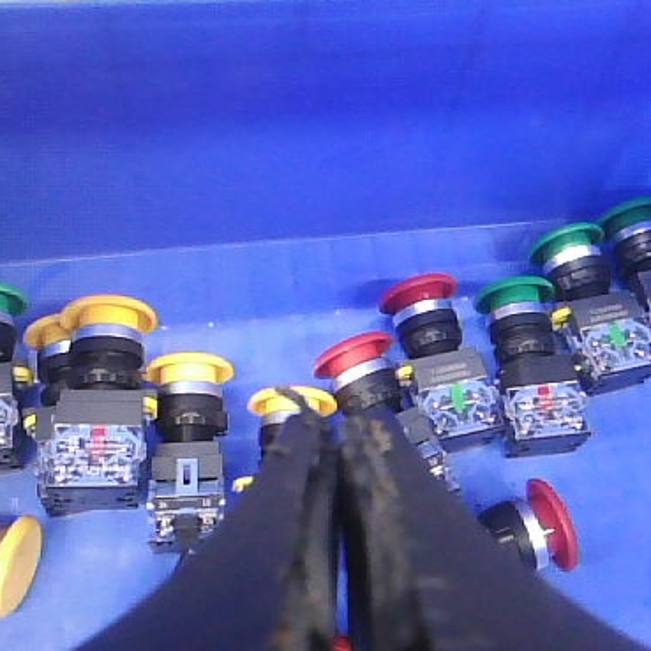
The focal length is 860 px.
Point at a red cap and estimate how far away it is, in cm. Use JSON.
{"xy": [429, 286], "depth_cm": 39.3}
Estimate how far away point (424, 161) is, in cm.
39.8
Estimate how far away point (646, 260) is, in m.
0.418
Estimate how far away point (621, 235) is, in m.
0.426
